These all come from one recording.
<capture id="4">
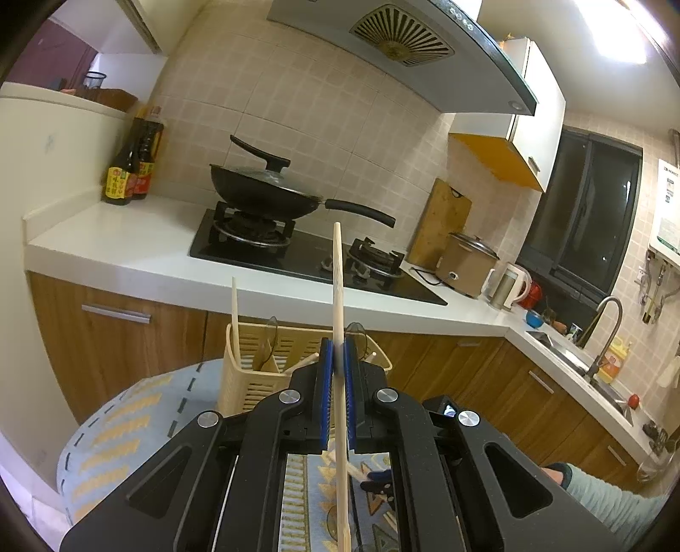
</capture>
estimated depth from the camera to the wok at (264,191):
20.8 in
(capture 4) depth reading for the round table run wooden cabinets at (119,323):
13.1 in
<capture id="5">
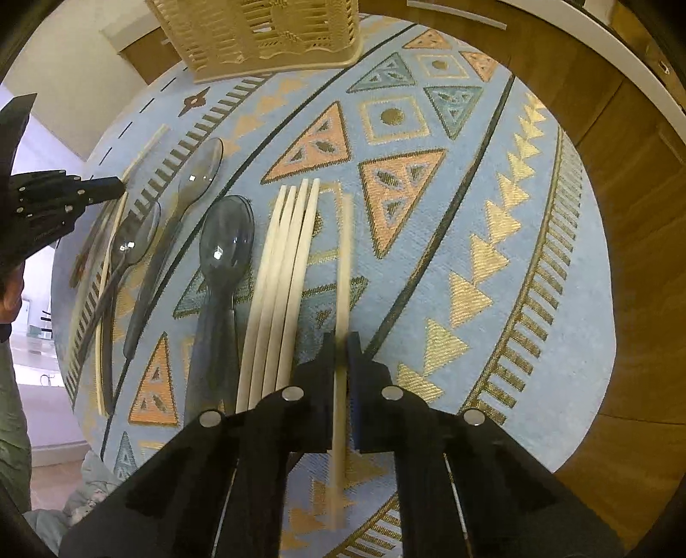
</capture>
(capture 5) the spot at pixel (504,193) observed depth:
5.5 in
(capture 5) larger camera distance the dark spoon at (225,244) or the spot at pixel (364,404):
the dark spoon at (225,244)
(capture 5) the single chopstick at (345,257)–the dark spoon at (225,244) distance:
2.8 in
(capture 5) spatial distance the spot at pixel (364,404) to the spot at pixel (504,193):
6.0 in
